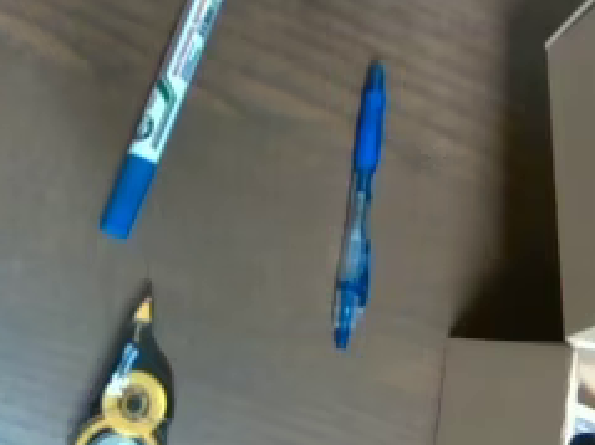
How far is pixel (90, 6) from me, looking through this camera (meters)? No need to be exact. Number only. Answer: 0.38
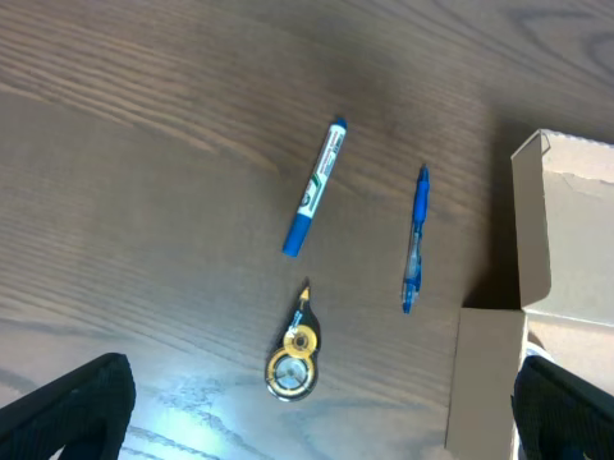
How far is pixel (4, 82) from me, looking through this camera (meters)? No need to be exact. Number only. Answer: 0.38
